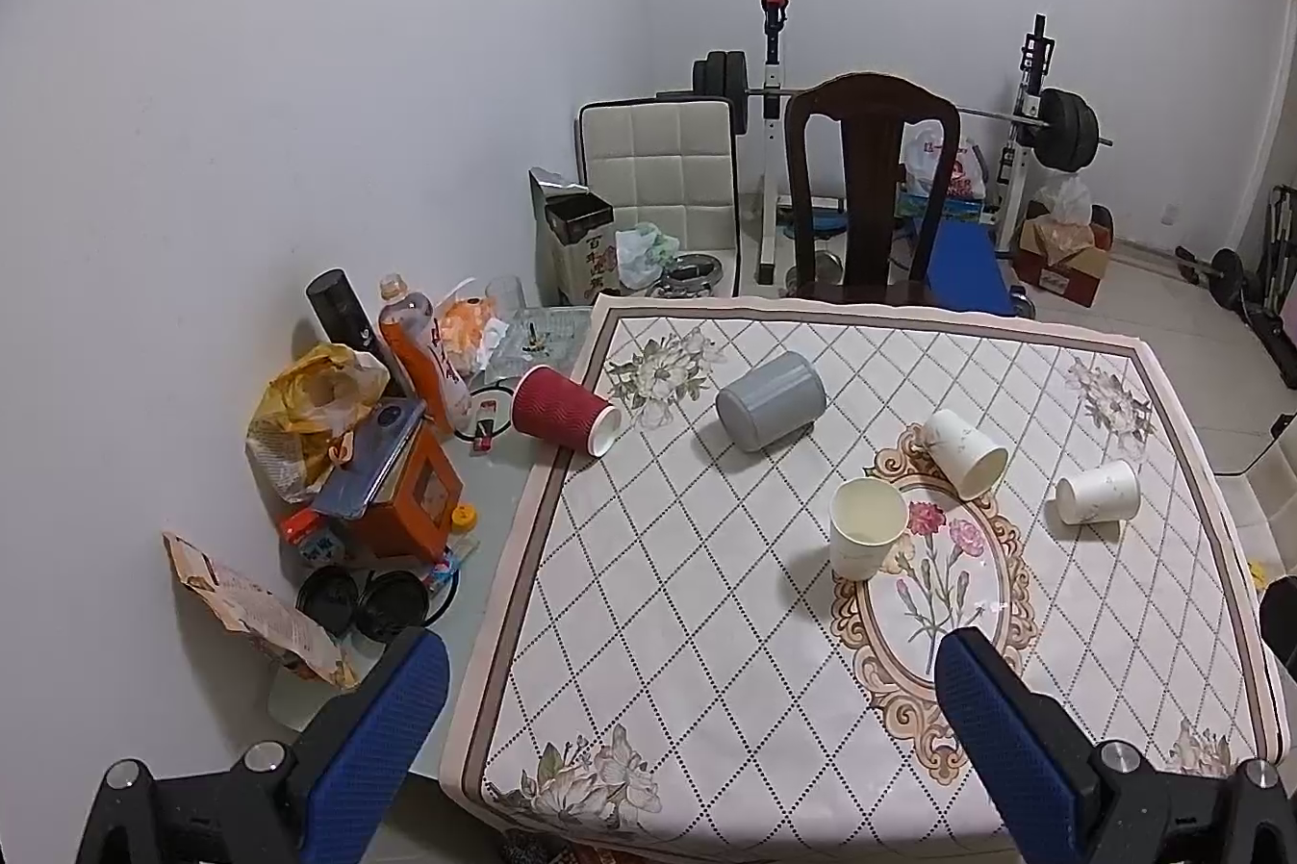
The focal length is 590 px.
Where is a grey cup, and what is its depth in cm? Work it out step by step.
Location: (772, 399)
Edges: (726, 433), (818, 374)
Size in pixels = √((818 − 726)² + (433 − 374)²) = 109 px
True size ≈ 12.1 cm
Distance from the camera = focal length × true size / size in pixels = 590 × 12.1 / 109 = 65.5 cm
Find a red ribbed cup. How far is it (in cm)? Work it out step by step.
Location: (565, 412)
Edges: (515, 389), (614, 441)
Size in pixels = √((614 − 515)² + (441 − 389)²) = 112 px
True size ≈ 12.9 cm
Distance from the camera = focal length × true size / size in pixels = 590 × 12.9 / 112 = 68.0 cm
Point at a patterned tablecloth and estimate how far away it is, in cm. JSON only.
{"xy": [685, 672], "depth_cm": 51.4}
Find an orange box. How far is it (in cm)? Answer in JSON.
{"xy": [406, 508], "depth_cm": 54.6}
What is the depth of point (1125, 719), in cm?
42.1
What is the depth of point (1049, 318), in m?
1.92
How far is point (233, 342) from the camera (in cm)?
46.9
